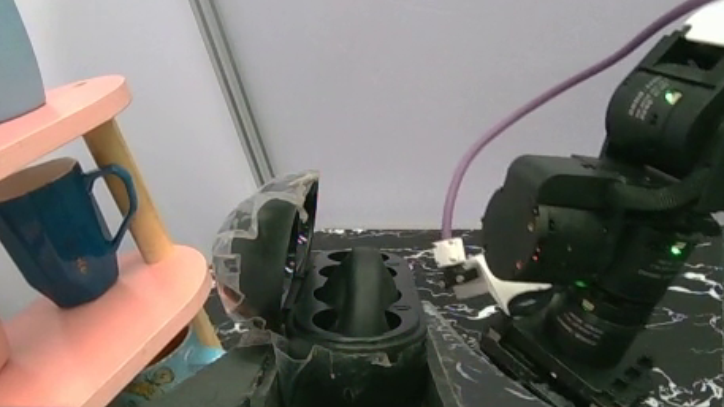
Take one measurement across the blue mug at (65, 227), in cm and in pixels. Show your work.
Physical span ≈ 10.9 cm
Endpoints: (15, 261), (131, 184)
Span in pixels = √((131 - 15)² + (261 - 184)²) = 139 px
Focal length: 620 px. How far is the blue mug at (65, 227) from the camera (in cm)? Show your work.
Distance from the camera = focal length × physical span / span in pixels = 620 × 10.9 / 139 = 48.6 cm
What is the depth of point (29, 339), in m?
0.499
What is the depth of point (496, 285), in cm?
43.8
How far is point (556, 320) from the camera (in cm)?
39.6
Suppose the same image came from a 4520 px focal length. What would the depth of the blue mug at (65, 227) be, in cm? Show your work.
Distance from the camera = focal length × physical span / span in pixels = 4520 × 10.9 / 139 = 354.4 cm
